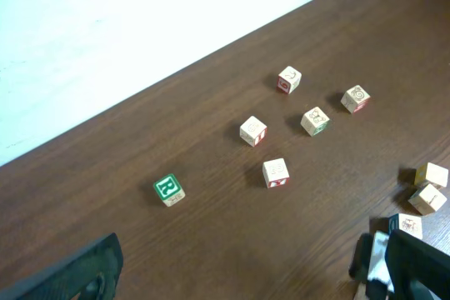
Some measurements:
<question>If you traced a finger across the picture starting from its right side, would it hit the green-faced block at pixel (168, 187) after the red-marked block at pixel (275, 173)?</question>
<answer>yes</answer>
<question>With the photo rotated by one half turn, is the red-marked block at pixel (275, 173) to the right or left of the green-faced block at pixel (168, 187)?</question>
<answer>left</answer>
